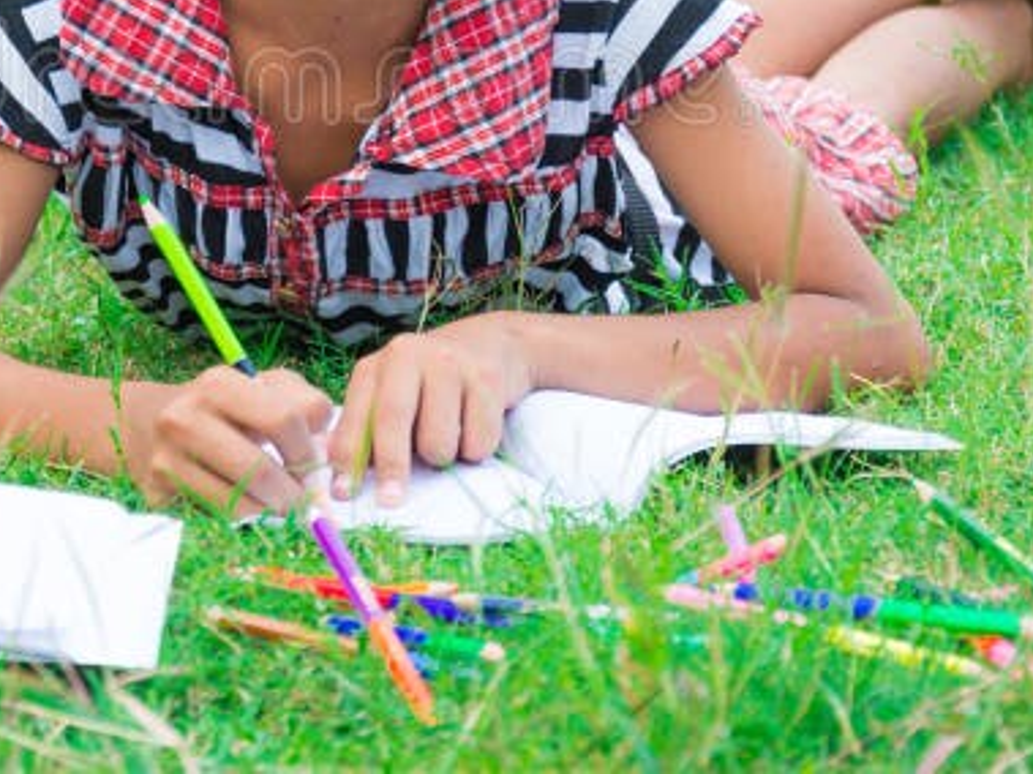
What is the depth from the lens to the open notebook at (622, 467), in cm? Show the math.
Edge pixels: (340, 529), (876, 422)
Actual size parallel to the image plane ≈ 20.8 cm
Size in pixels = √((876 - 340)² + (529 - 422)²) = 547 px
Focal length ≈ 4720 px
Distance from the camera = focal length · actual size / size in pixels = 4720 · 20.8 / 547 = 179.5 cm
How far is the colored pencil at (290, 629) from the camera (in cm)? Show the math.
Edge pixels: (205, 615), (357, 649)
Actual size parallel to the image plane ≈ 5.5 cm
Size in pixels = √((357 - 205)² + (649 - 615)²) = 156 px
Distance from the camera = focal length · actual size / size in pixels = 4720 · 5.5 / 156 = 166.4 cm
